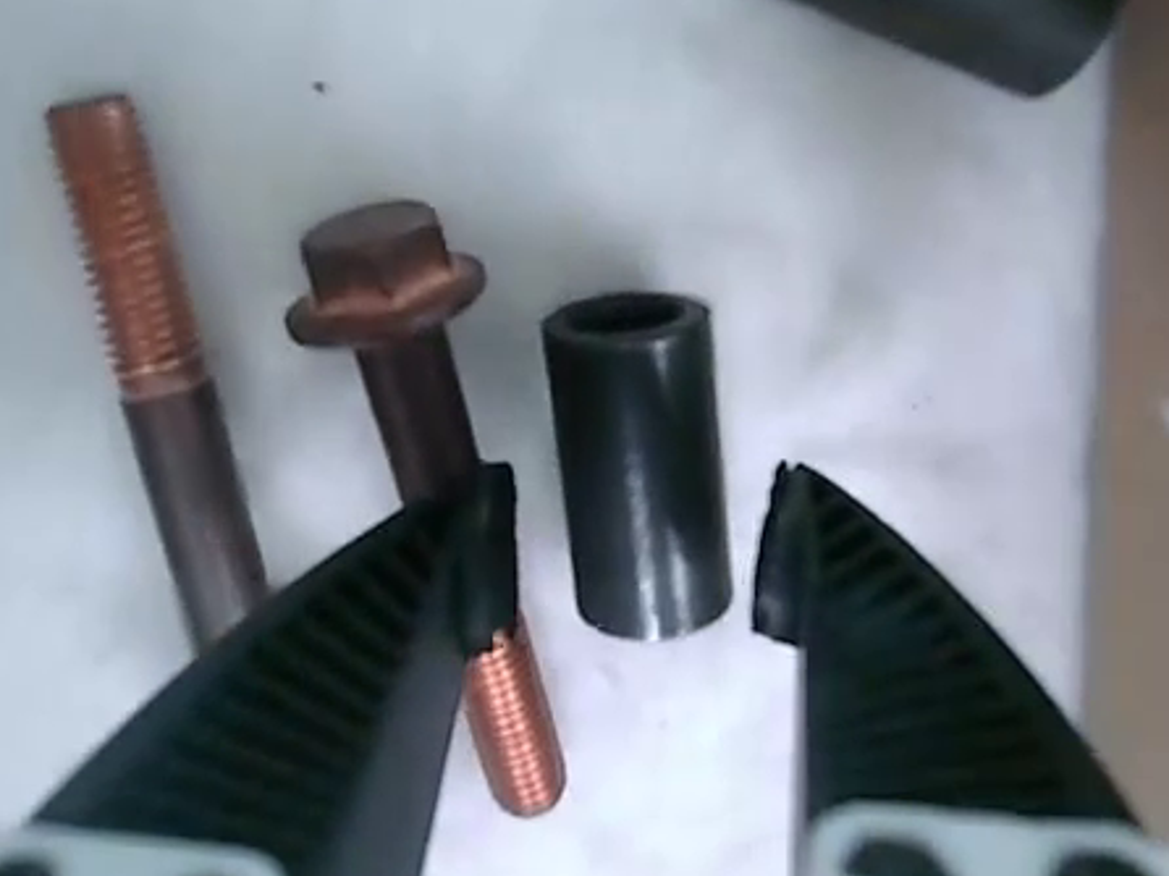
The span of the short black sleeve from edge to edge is 0.017 meters.
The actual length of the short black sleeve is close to 0.037 meters.
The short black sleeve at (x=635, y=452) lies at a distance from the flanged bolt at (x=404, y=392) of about 0.024 meters.
